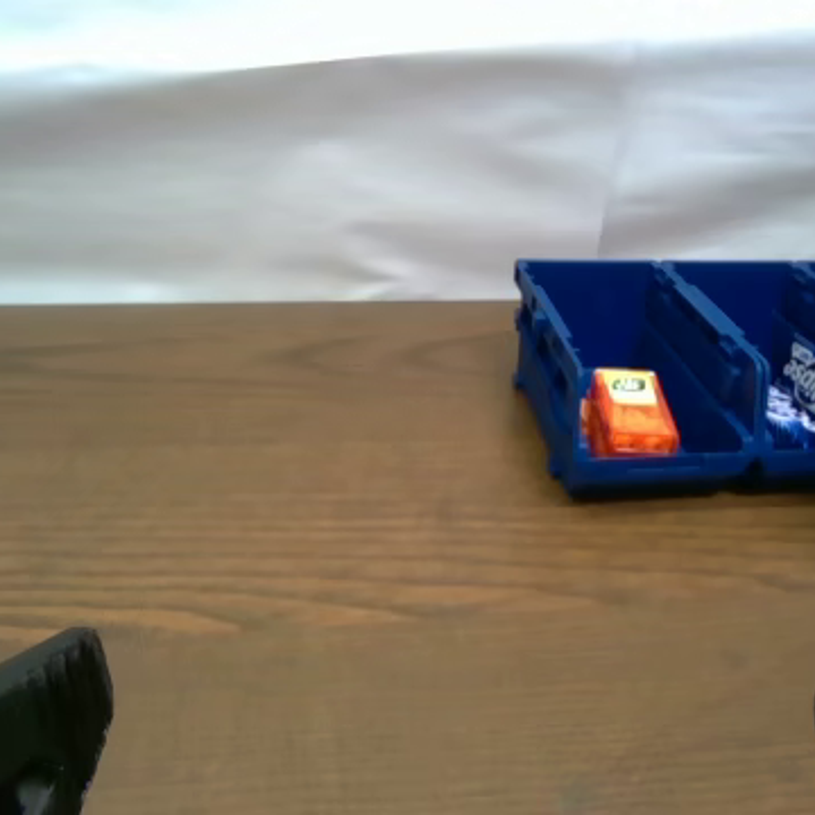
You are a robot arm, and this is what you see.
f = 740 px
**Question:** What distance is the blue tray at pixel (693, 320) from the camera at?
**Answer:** The blue tray at pixel (693, 320) sits about 0.428 m away.

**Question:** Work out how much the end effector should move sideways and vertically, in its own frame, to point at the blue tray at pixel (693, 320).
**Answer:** To center the blue tray at pixel (693, 320) on the tool axis, the gripper moves 0.121 m to the right and 0.071 m down.

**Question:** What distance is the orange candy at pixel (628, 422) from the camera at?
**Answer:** The orange candy at pixel (628, 422) sits about 0.389 m away.

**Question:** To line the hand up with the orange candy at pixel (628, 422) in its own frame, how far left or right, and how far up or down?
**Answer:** To line the gripper up with the orange candy at pixel (628, 422) in its own frame, it should move 0.077 m to the right and 0.106 m down.

